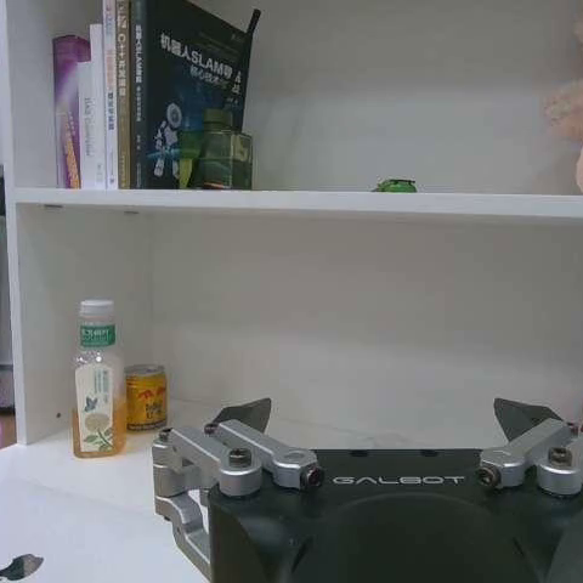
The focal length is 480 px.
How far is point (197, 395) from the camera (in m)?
0.829
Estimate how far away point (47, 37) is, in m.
0.623
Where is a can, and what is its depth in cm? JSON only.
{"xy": [145, 381], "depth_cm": 68.6}
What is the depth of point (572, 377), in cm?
63.2
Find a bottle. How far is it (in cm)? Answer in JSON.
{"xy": [98, 418], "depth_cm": 61.0}
